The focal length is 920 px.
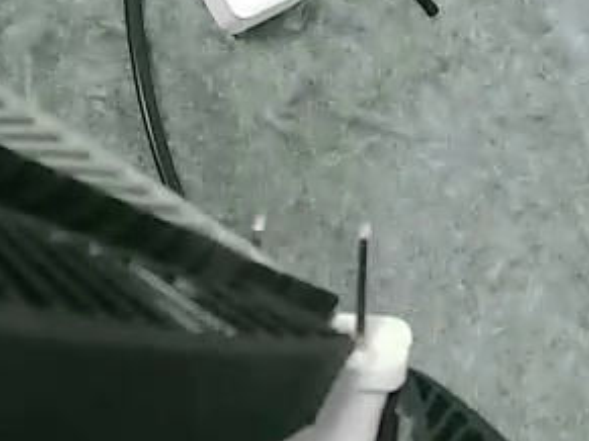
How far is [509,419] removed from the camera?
290 millimetres

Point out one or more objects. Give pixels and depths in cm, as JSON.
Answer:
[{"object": "plug", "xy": [330, 429], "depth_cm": 12.3}]

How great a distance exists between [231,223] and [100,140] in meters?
0.047

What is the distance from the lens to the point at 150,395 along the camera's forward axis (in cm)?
8.8

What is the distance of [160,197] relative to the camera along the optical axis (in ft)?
0.389

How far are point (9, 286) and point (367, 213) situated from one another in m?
0.230

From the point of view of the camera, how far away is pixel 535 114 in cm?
33.1

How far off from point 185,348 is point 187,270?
26 mm

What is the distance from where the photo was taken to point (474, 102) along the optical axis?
326mm

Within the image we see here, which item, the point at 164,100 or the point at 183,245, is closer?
the point at 183,245

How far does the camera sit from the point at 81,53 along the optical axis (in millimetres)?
288

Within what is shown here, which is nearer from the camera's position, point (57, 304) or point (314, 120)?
point (57, 304)

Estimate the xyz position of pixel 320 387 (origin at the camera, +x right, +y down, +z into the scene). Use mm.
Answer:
(3, 21, 114)

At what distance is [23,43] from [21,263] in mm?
217

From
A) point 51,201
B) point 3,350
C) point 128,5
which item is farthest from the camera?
point 128,5

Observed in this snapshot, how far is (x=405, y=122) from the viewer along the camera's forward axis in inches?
12.51

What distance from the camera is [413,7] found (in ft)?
1.088

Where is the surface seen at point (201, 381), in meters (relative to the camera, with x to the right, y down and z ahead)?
(-0.009, 0.016, 0.093)
